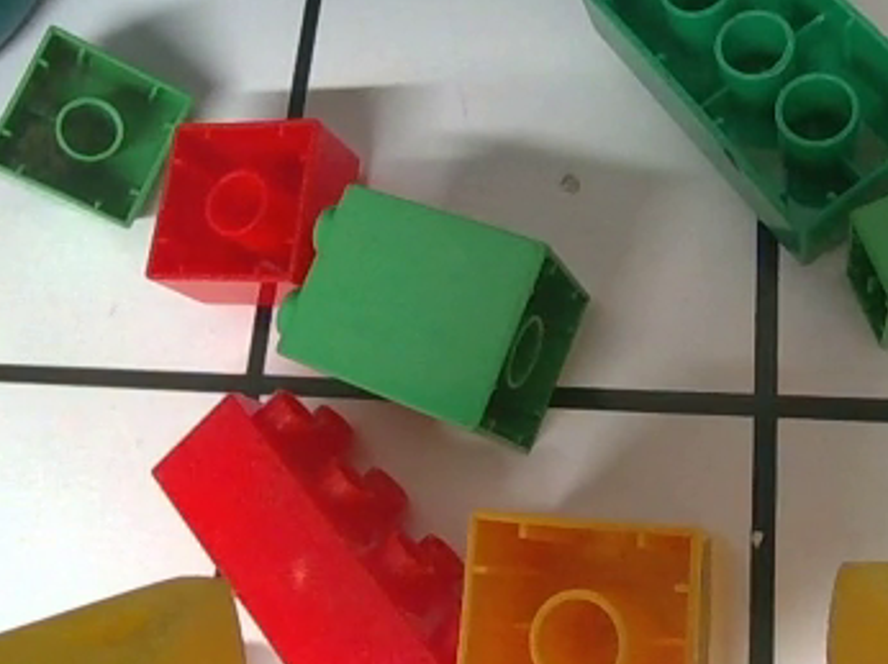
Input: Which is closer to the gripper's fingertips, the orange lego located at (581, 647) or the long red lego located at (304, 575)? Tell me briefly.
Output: the orange lego
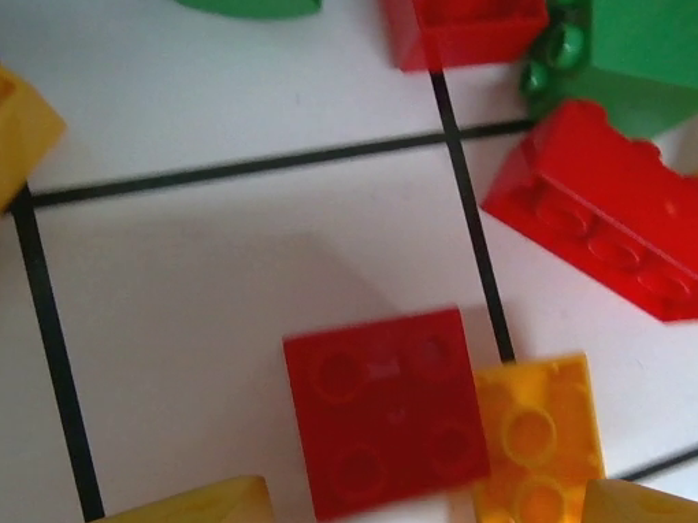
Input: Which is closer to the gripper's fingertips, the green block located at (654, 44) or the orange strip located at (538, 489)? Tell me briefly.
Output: the orange strip
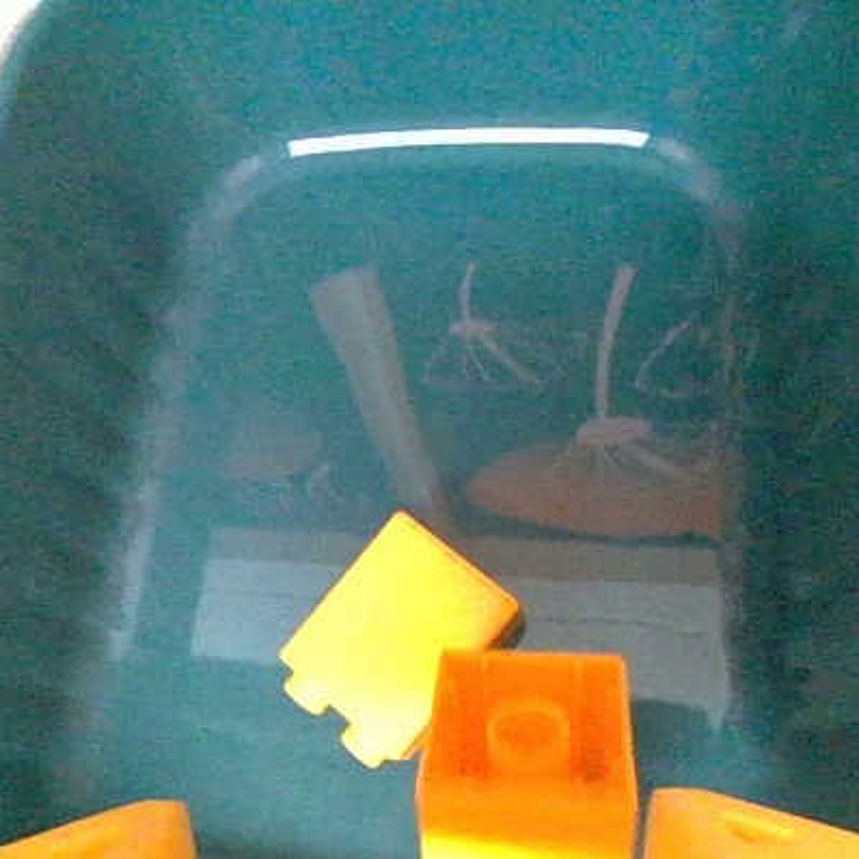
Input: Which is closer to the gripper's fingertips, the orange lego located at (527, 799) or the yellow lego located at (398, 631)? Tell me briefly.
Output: the orange lego
